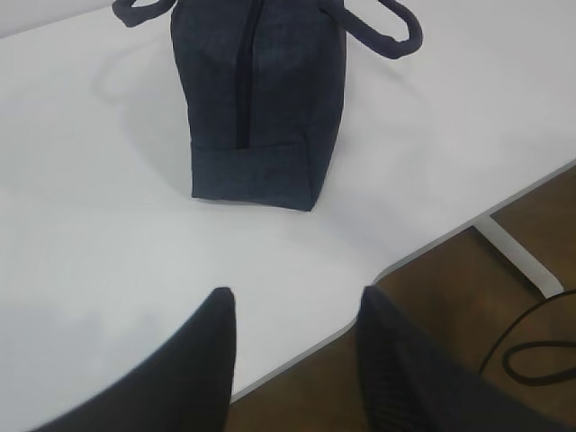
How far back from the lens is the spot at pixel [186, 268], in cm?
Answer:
42.4 centimetres
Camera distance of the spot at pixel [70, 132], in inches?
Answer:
21.1 inches
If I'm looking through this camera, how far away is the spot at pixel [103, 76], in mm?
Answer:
598 millimetres
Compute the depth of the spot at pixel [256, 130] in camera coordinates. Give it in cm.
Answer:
37.9 centimetres
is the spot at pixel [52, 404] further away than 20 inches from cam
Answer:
no
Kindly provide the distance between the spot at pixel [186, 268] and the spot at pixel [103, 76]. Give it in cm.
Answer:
32.7 centimetres
